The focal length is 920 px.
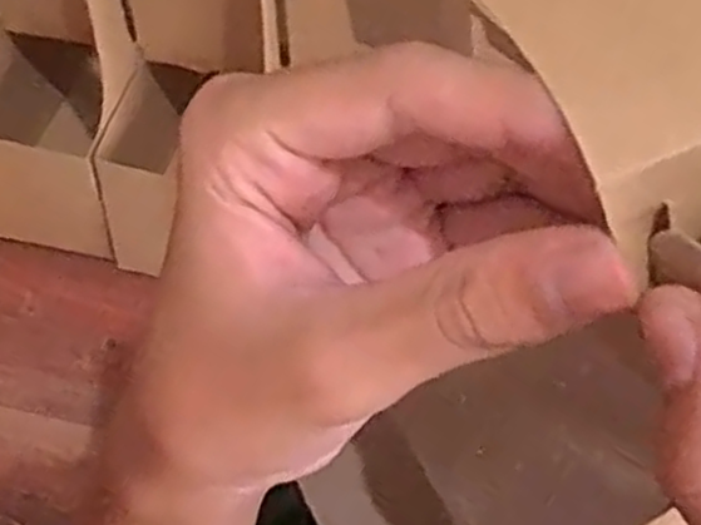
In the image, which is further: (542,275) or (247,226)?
(247,226)

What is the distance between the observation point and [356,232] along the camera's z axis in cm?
19.4

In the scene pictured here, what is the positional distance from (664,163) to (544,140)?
1.7 cm

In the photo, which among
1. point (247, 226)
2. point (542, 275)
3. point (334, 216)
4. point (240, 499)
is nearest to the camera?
point (542, 275)

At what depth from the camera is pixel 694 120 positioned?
5.34 inches

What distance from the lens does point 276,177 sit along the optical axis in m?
0.170

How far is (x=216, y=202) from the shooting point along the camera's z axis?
0.171 metres

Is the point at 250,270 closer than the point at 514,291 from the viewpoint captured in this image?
No

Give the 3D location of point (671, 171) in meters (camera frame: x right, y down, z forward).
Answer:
(0.045, -0.013, 0.135)

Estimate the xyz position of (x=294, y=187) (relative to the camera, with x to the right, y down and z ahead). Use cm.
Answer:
(-1.1, -1.4, 17.2)

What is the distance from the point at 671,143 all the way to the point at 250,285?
78 mm

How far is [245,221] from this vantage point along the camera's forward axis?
0.566 feet

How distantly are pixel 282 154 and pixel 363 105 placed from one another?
2.0 cm

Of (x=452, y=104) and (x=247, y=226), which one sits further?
(x=247, y=226)

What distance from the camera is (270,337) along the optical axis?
0.555ft

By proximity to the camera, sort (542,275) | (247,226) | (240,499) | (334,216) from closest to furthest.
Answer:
(542,275) < (247,226) < (334,216) < (240,499)

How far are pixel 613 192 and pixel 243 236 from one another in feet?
0.226

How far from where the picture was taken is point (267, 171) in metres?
0.168

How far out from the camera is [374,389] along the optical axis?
0.164 m

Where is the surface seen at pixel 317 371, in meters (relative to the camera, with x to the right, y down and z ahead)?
(-0.006, 0.019, 0.162)

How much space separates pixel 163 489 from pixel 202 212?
2.72 inches

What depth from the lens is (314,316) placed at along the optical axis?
167 mm
